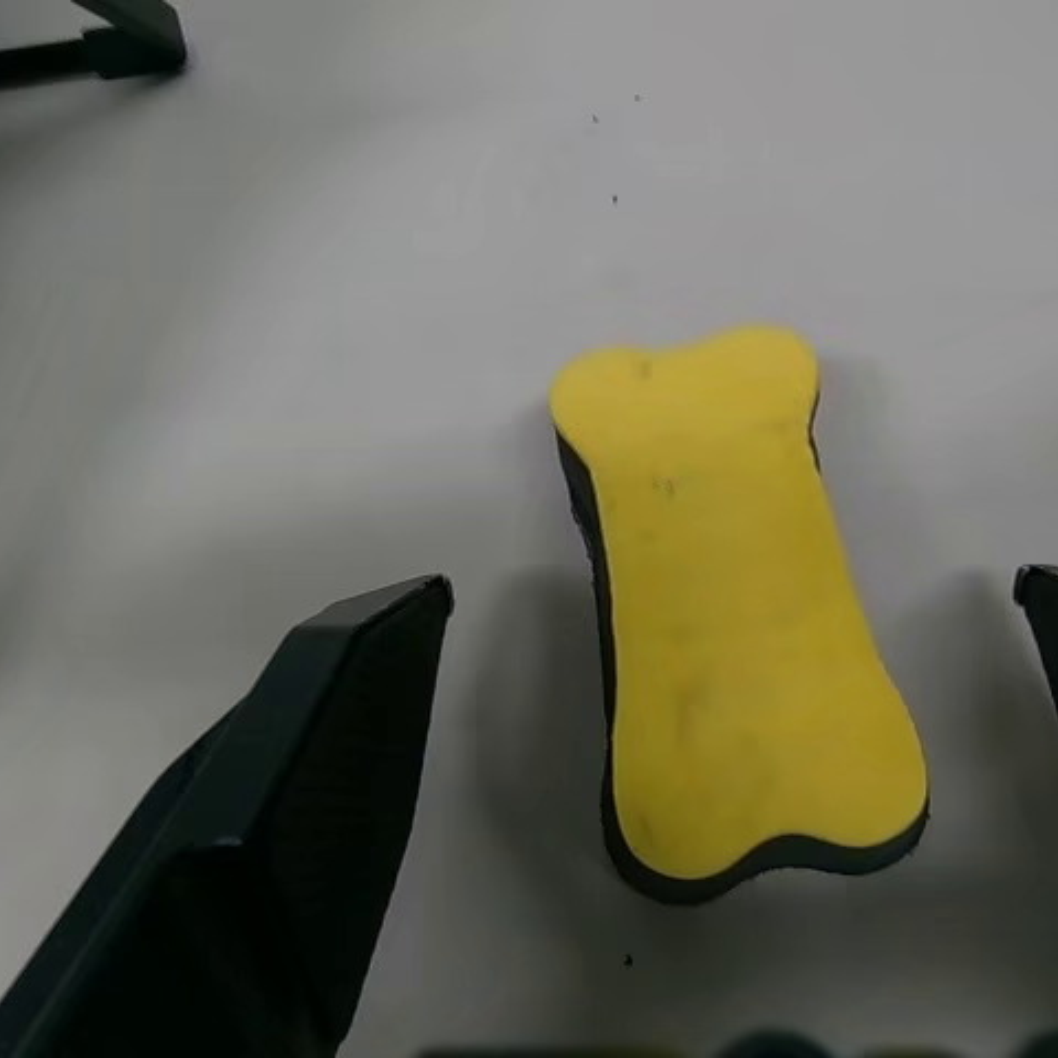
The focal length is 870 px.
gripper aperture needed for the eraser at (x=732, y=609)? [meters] roughly 0.029 meters
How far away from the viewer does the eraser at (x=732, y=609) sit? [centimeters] roughly 9.7 centimeters
